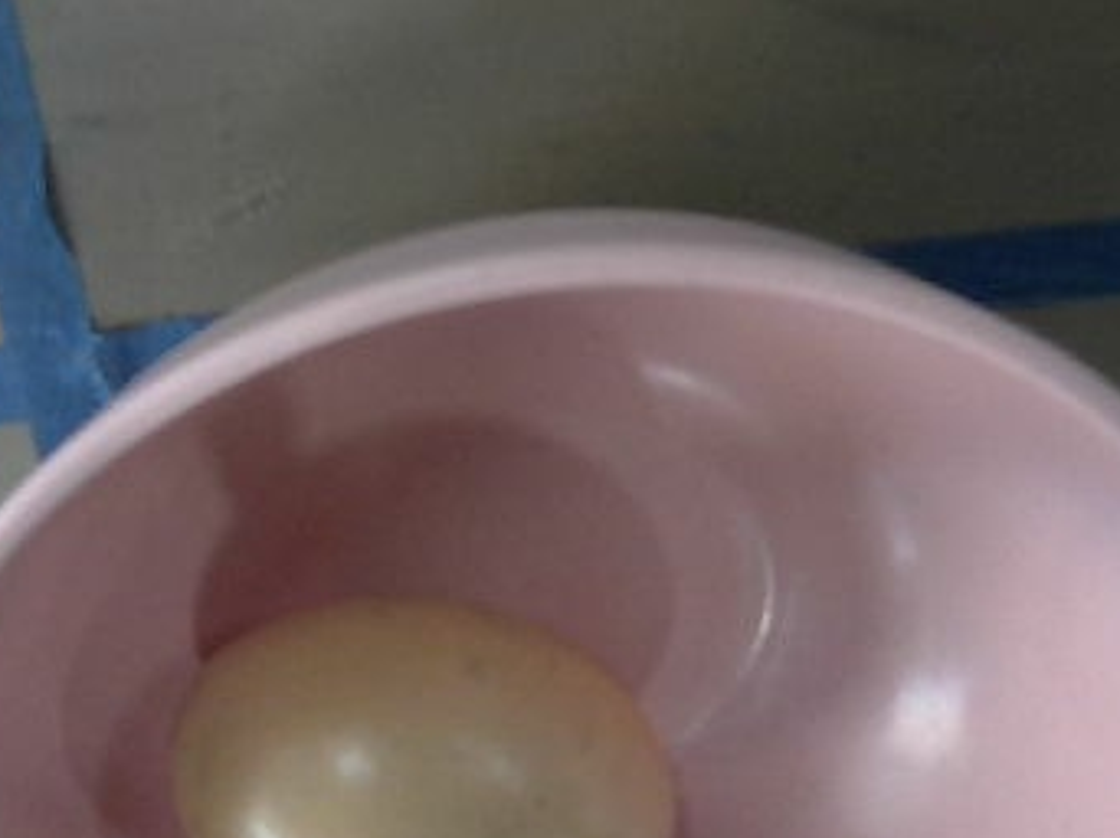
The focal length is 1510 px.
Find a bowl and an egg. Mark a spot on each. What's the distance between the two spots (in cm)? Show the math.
Bowl: pixel (944, 636), depth ≈ 17.9 cm
Egg: pixel (414, 783), depth ≈ 16.7 cm
Difference in the image plane ≈ 6.3 cm
Depth difference = 17.9 - 16.7 = 1.2 cm
Total distance = sqrt(difference in the image plane^2 + depth difference^2) = sqrt(6.3^2 + 1.2^2) = 6.4 cm
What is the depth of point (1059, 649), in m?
0.16
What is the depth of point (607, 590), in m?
0.19
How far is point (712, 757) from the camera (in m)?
0.20
